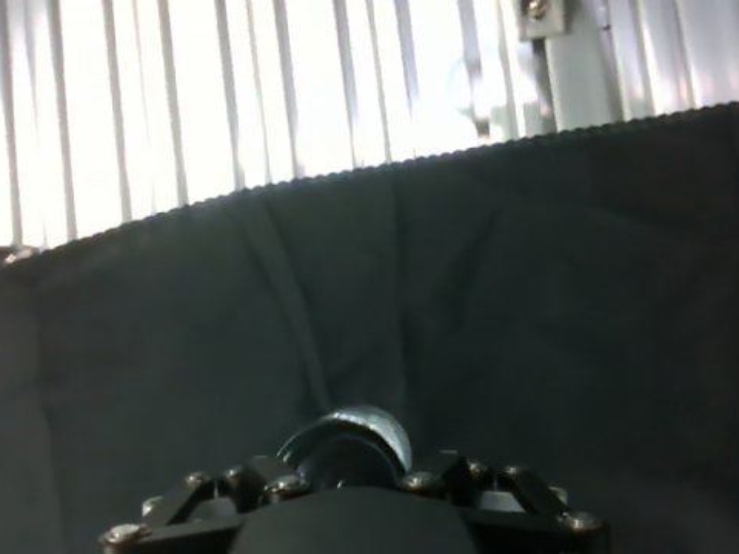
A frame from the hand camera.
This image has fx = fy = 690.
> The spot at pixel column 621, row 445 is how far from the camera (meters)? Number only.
0.403
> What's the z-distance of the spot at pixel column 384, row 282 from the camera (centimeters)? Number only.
43.0
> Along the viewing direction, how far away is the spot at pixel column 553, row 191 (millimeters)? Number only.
418
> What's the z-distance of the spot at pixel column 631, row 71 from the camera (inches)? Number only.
16.4
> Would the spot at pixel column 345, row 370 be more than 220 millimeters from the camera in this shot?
yes
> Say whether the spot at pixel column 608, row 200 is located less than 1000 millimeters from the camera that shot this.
yes
